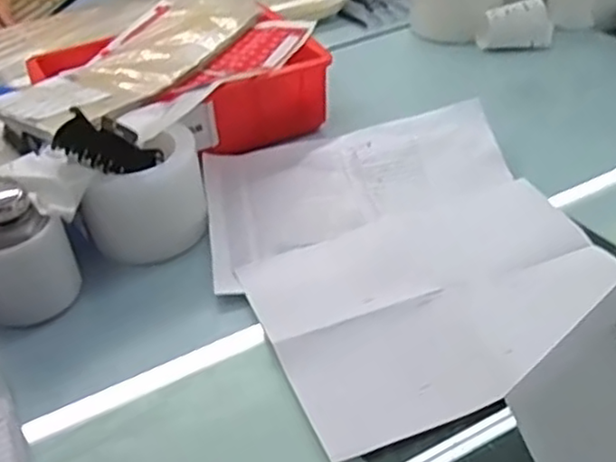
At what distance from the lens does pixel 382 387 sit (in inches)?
18.05

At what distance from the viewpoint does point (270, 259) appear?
1.934ft

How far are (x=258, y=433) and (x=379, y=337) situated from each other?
11.5 cm

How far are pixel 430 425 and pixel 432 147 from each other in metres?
0.34

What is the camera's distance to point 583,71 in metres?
0.92

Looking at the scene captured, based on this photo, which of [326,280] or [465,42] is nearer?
[326,280]

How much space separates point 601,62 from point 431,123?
0.33 m

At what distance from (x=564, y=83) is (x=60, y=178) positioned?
2.264 ft

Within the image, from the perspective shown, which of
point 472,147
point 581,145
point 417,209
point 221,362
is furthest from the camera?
point 581,145

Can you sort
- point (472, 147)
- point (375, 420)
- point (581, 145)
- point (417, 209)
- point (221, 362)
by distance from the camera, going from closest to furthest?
1. point (375, 420)
2. point (221, 362)
3. point (417, 209)
4. point (472, 147)
5. point (581, 145)

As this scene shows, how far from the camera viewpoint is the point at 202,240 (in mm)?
614

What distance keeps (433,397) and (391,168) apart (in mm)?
292

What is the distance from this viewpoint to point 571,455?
306mm

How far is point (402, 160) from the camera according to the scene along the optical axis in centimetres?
69.3

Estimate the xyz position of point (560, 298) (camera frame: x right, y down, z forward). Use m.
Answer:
(0.193, 0.053, 0.513)

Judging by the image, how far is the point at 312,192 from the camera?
66.5cm

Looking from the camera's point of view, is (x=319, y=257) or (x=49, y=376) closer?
(x=49, y=376)

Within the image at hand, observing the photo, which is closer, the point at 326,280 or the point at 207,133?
the point at 326,280

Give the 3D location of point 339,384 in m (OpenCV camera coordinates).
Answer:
(0.022, 0.109, 0.458)

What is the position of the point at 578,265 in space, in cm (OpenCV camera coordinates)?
(22.0, 2.9, 54.7)

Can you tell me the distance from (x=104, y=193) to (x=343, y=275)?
0.22 meters

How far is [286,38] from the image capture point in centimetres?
77.4

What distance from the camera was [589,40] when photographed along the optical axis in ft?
2.99
